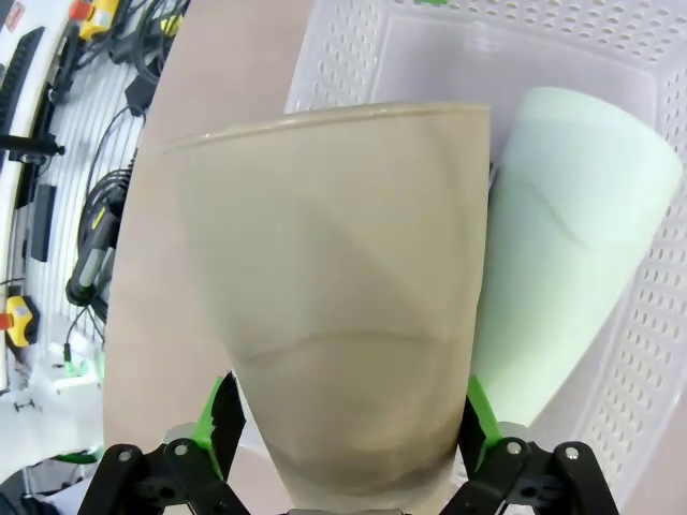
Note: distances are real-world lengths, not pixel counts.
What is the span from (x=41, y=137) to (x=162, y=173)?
570 mm

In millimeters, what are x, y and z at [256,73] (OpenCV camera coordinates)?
(-69, -152, 267)

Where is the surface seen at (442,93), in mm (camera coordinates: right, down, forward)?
(61, -111, 222)

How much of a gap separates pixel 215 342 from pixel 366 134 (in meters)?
0.257

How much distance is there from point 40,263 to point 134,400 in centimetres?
52.0

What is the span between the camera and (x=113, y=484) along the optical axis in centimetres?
7.2

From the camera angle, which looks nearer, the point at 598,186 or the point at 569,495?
the point at 569,495

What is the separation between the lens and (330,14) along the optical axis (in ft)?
0.546

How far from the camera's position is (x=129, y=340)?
32.1cm

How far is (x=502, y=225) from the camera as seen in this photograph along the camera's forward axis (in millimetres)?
147

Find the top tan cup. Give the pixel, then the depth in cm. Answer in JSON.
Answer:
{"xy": [344, 299], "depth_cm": 7.7}

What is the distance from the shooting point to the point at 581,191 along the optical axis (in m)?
0.121

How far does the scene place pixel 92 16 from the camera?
18.36 inches

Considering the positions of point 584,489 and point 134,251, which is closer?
point 584,489

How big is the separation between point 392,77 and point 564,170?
0.150 m

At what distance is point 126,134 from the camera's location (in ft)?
1.672

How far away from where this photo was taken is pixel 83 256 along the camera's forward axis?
1.580ft

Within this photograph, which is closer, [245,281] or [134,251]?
[245,281]
